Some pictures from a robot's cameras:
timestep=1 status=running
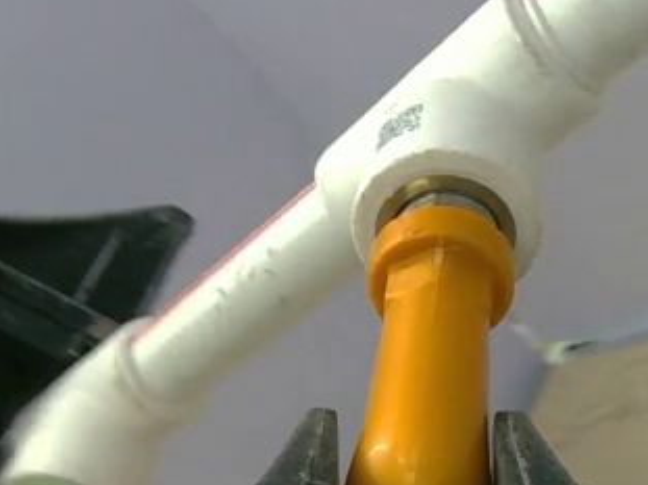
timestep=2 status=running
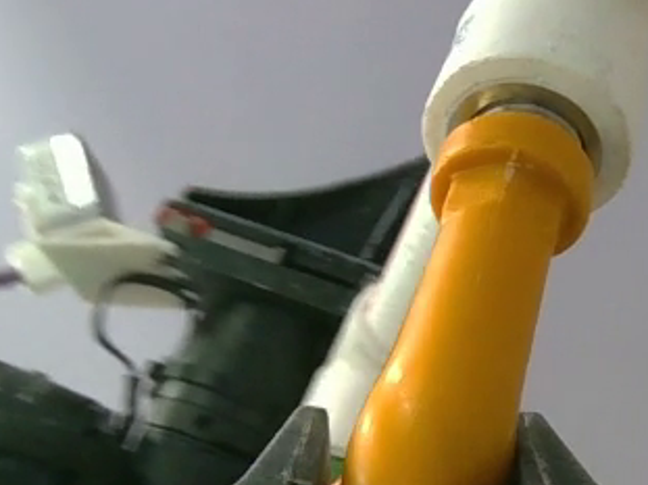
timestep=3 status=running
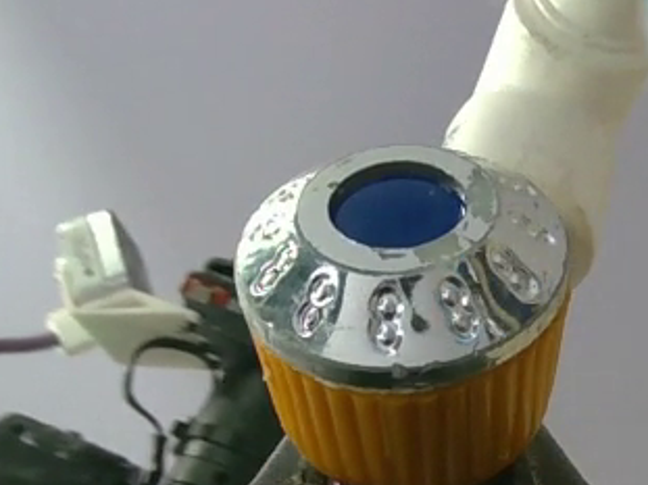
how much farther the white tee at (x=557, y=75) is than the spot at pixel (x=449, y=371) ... 8.7 cm.
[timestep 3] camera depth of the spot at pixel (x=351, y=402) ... 9.4 cm.
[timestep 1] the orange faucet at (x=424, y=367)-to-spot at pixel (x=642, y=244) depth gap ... 58.1 cm.
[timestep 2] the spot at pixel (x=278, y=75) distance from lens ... 73.0 cm.
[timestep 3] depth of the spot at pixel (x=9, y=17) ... 80.4 cm.
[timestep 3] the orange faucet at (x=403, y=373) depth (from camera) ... 8.9 cm.
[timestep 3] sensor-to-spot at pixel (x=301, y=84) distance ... 78.2 cm.
